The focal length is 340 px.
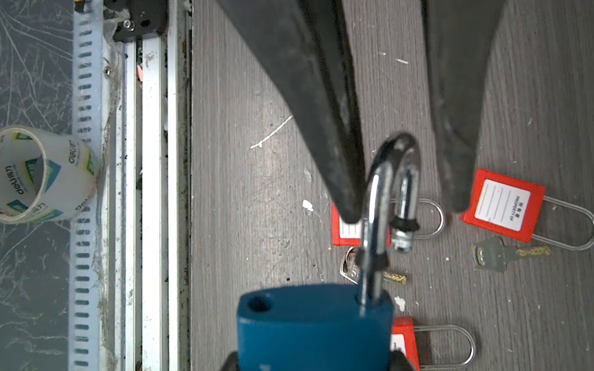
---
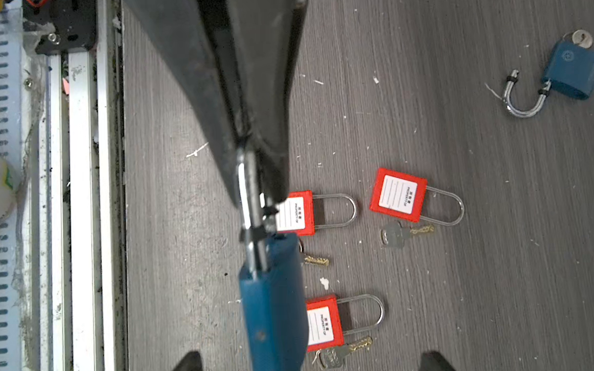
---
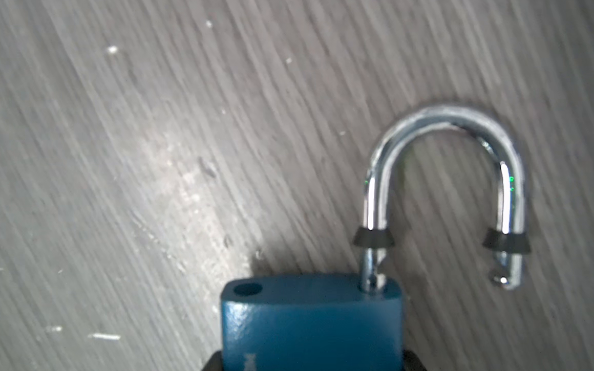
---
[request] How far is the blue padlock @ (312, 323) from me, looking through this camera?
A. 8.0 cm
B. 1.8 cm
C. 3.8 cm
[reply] A.
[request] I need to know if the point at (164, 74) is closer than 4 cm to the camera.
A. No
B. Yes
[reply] A.
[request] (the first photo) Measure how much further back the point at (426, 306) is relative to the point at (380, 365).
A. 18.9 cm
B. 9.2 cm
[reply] A.
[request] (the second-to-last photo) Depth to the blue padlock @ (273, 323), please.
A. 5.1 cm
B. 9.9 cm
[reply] B.
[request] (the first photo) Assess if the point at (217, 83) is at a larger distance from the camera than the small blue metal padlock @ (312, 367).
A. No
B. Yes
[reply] B.
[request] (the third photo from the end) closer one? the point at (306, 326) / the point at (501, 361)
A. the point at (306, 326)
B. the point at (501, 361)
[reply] A.
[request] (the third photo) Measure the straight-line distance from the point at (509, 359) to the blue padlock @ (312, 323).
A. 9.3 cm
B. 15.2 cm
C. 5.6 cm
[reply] C.
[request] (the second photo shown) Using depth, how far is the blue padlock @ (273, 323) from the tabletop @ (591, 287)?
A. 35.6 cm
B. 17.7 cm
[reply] A.
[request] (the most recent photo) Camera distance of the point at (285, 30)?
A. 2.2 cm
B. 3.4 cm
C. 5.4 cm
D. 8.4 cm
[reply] D.
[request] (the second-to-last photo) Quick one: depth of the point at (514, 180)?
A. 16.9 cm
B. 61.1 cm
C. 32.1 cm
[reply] C.
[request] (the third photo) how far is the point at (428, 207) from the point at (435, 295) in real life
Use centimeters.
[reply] 2.3 cm
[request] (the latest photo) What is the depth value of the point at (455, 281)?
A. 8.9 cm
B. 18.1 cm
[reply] A.
